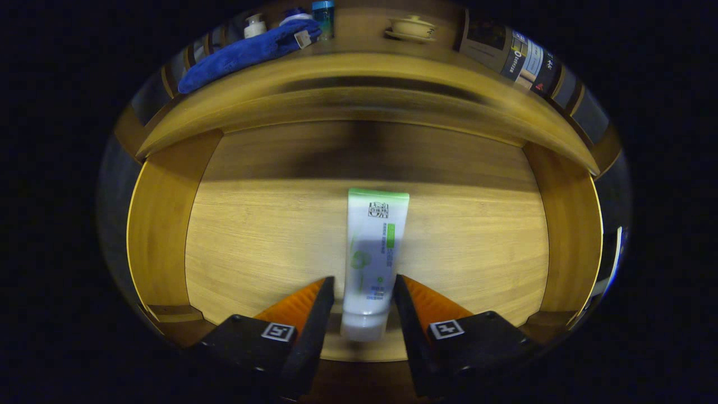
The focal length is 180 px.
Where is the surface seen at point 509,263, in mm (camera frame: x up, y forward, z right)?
(-71, 152, 166)

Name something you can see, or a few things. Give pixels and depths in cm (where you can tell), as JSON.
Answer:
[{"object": "blue cloth", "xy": [247, 53]}, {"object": "white jar", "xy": [255, 25]}, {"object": "pulled-out drawer", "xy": [269, 235], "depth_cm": 15.8}, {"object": "saucer", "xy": [409, 37]}, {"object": "blue-capped bottle", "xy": [323, 17]}]

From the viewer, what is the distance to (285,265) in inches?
5.92

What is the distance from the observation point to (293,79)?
0.097 metres

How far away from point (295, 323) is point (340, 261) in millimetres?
79

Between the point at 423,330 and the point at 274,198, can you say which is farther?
the point at 274,198

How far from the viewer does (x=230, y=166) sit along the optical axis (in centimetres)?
17.9

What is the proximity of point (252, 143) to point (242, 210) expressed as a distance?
0.101 metres

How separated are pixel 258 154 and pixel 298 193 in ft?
0.282

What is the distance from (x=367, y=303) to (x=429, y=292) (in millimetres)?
50

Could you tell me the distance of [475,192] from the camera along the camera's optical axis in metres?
0.174

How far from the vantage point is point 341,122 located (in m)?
0.195

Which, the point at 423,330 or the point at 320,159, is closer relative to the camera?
the point at 423,330

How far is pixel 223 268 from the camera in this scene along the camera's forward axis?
0.478 ft

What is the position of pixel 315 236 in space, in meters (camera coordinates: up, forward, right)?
(-0.028, 0.159, -0.044)

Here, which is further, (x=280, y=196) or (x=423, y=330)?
(x=280, y=196)

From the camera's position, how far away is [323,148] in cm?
18.4

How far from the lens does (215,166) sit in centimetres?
18.0
